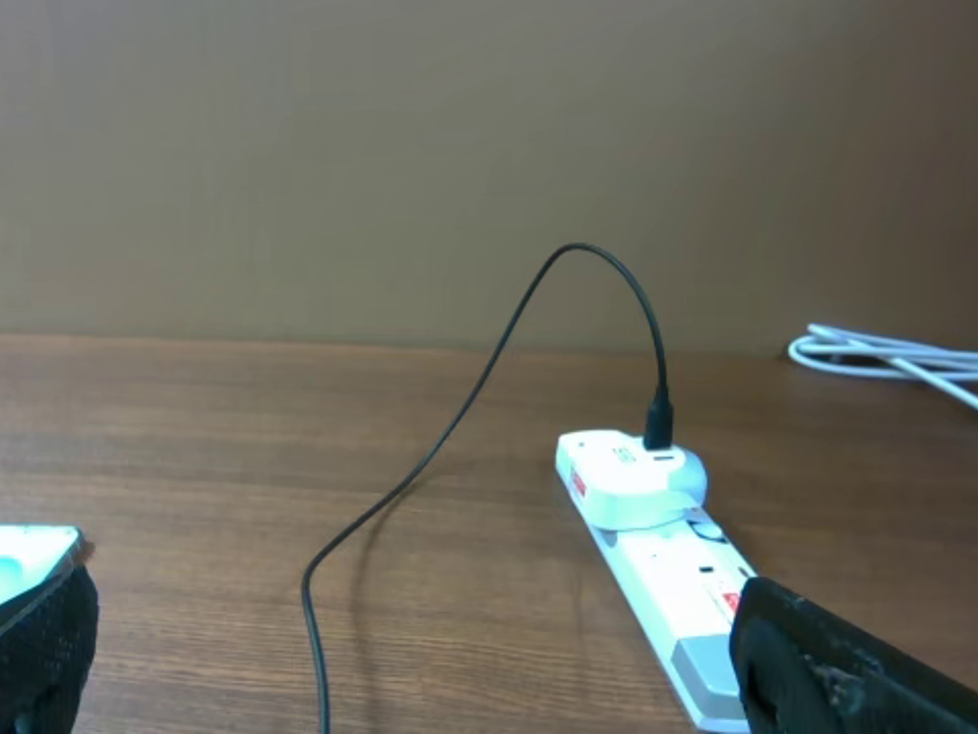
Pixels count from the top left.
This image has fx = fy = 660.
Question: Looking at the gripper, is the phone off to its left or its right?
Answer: left

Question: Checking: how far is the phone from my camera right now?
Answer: 0.358 metres

